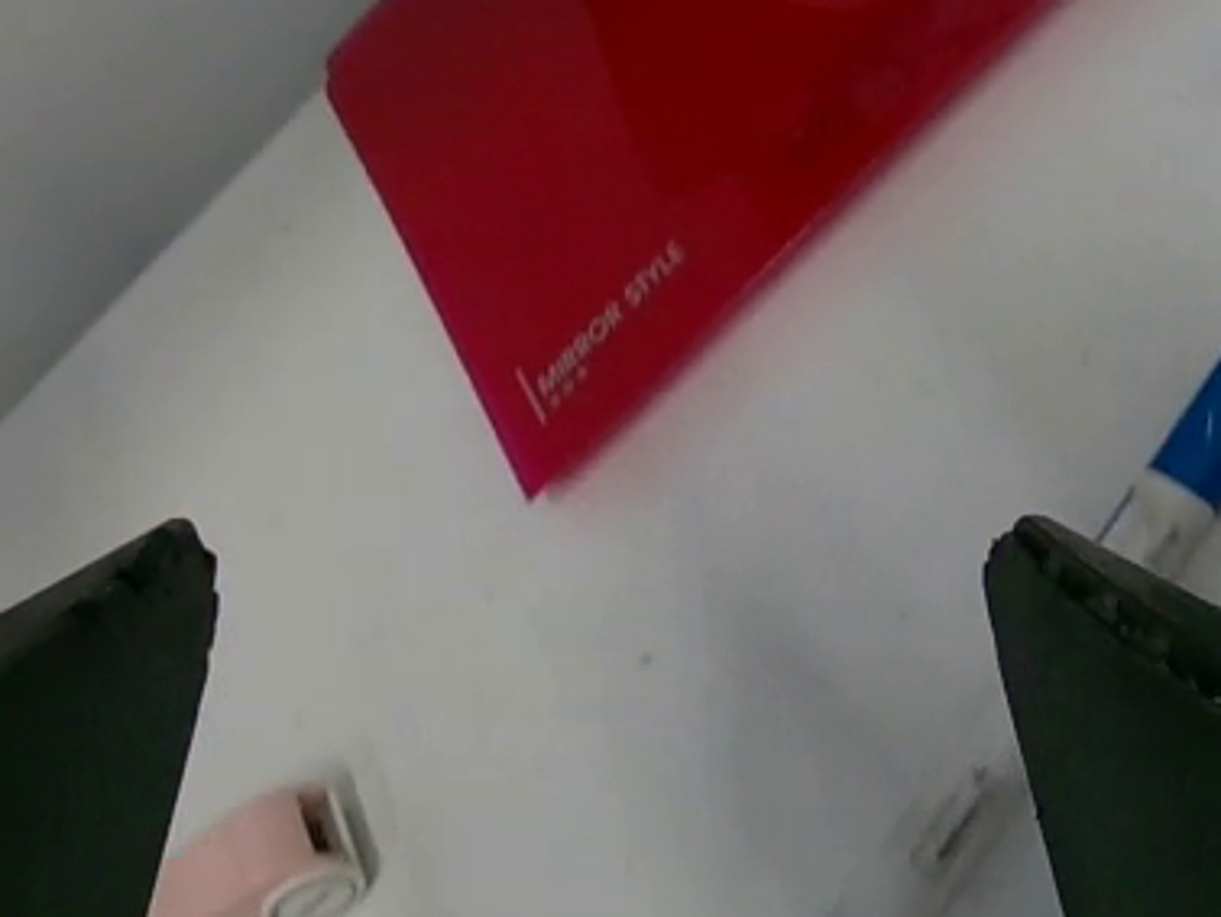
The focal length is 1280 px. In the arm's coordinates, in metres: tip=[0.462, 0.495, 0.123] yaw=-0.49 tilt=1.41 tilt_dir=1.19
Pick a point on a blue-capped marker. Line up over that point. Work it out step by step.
Blue-capped marker: pixel (892, 908)
Spot straight below the gripper: (980, 756)
Gap right in the picture: about -0.020 m
Gap up in the picture: about -0.026 m
Picture right, in the arm's axes = (cos(yaw), sin(yaw)) = (cos(-0.49), sin(-0.49)) = (0.882, -0.471)
Picture up, in the arm's axes = (-sin(yaw), cos(yaw)) = (0.471, 0.882)
Move = gap right * picture right + gap up * picture up = -0.020 * (0.882, -0.471) + (-0.026) * (0.471, 0.882) = (-0.030, -0.014) m
Goal = tip + move = (0.462, 0.495) + (-0.030, -0.014) = (0.432, 0.481) m
Distance to move = sqrt((-0.030)^2 + (-0.014)^2) = 0.033 m
Lined up already (within 0.02 m)? 0.033 >= 0.02, so no
